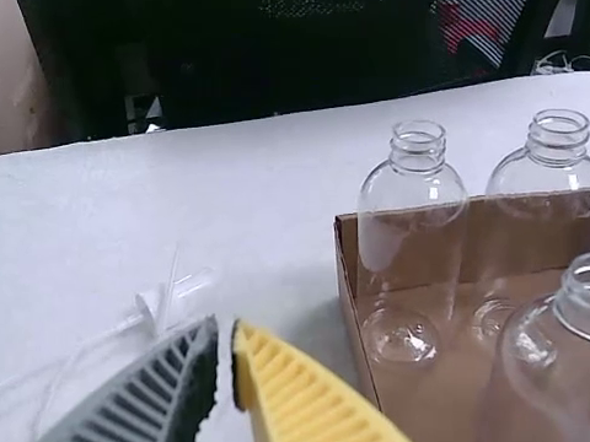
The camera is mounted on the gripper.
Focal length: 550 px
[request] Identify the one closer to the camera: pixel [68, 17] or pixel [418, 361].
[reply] pixel [418, 361]
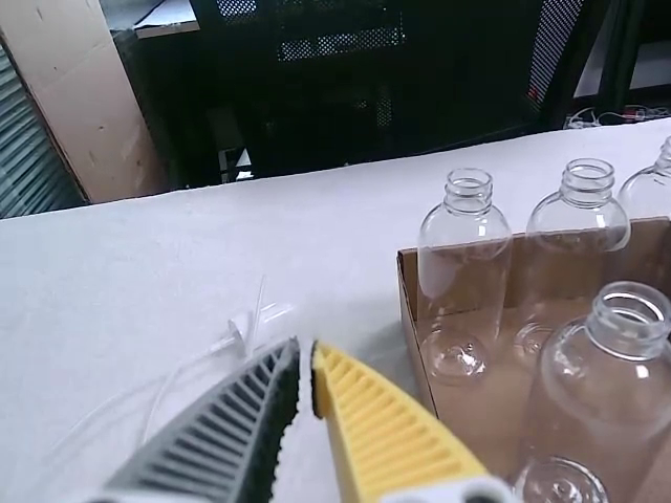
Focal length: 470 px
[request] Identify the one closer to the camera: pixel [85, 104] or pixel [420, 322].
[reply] pixel [420, 322]
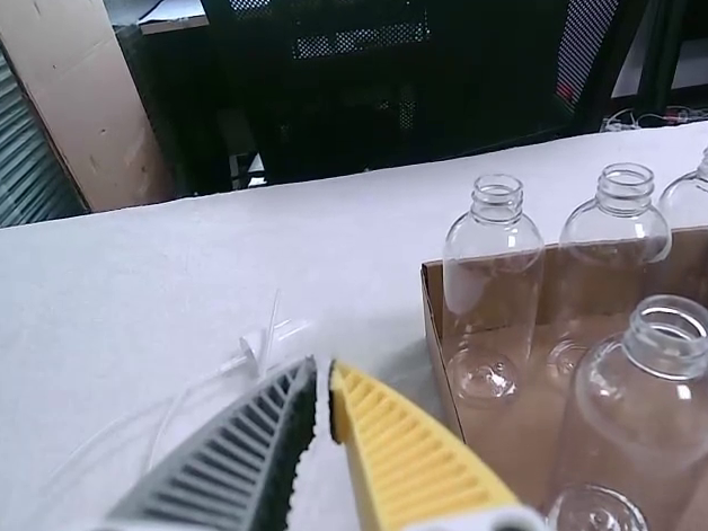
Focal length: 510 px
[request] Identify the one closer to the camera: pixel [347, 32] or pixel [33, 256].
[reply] pixel [33, 256]
